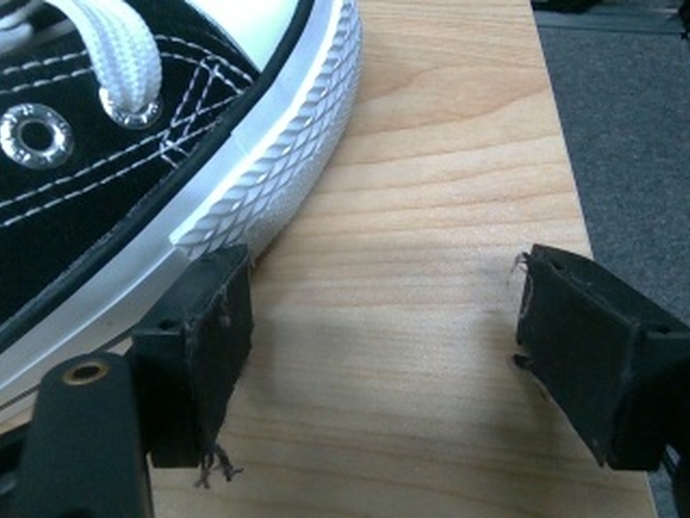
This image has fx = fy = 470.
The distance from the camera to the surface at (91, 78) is 0.103 metres.
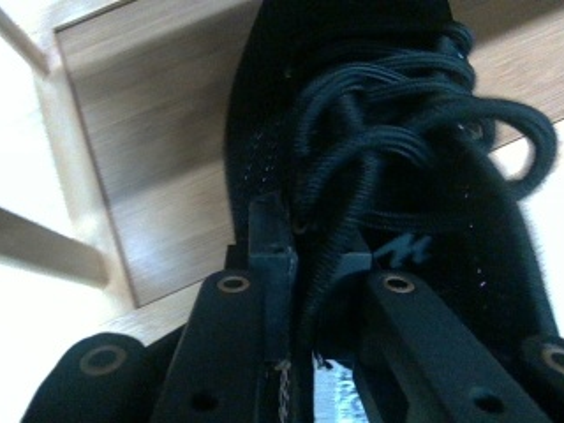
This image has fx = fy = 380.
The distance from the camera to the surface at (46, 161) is 0.210 metres.
